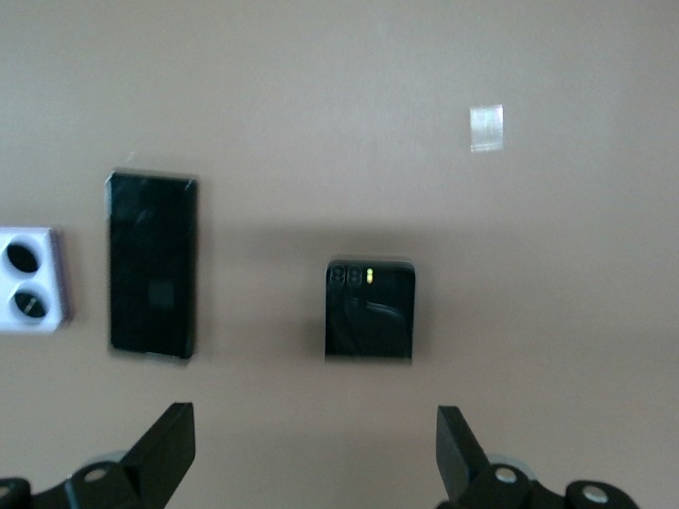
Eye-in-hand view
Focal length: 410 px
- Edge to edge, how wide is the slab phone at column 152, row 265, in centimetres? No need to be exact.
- Roughly 7 centimetres.
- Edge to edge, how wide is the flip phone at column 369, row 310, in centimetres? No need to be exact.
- Roughly 7 centimetres.
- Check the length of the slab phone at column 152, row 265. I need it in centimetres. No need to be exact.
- 15 centimetres.
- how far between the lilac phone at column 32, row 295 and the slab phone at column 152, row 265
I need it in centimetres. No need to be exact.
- Straight line: 11 centimetres.
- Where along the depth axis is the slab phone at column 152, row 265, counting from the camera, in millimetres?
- About 333 millimetres from the camera.
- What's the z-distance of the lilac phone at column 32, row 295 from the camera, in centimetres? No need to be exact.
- Somewhere near 34 centimetres.
